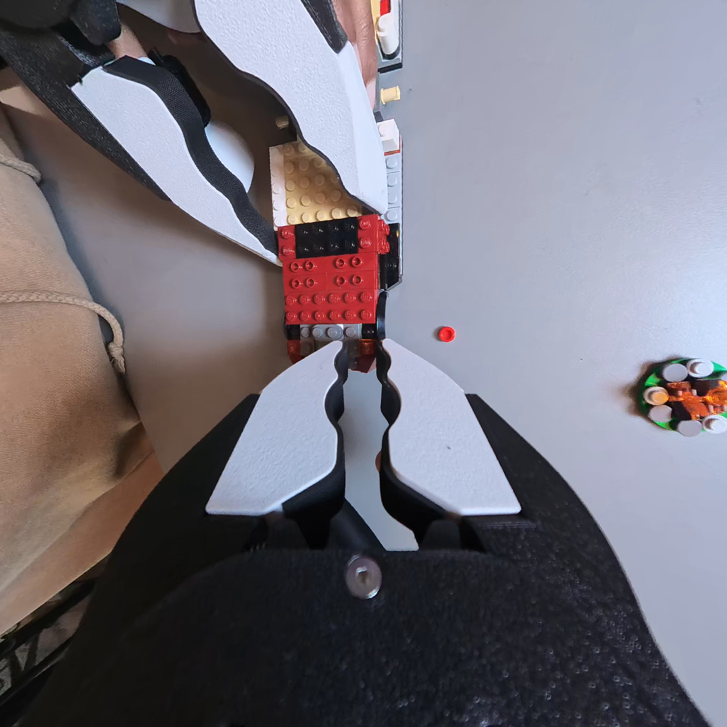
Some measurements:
Comparing how far the point at <364, 445> and the point at <340, 12> are from the camera, the farther is the point at <364, 445>.
Relative to the camera, the point at <186, 367> sits at a depth of 21.9cm.
The vector from the point at <340, 12> to the point at <42, 624> has a length of 235.4cm.
Seen from the camera, of the point at <382, 485> and the point at <28, 193> the further one is the point at <28, 193>.
